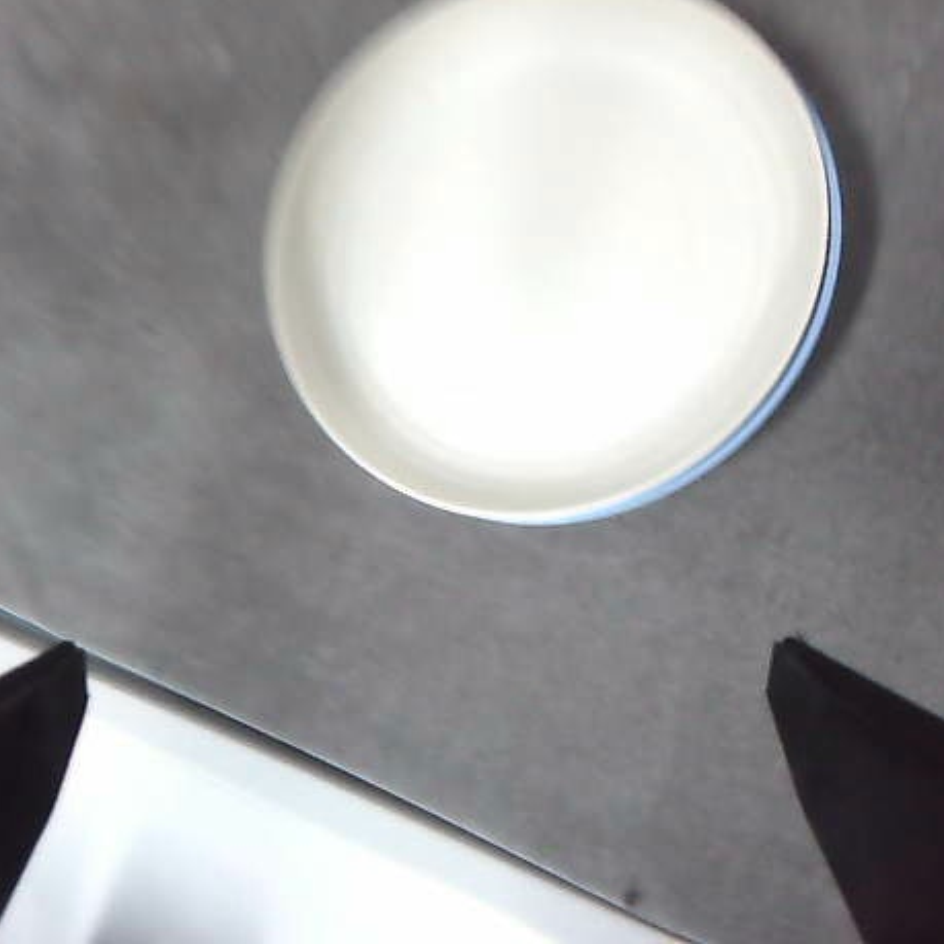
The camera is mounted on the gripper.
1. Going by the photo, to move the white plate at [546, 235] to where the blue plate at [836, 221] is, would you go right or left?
right
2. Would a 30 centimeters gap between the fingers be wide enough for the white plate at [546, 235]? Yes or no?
yes
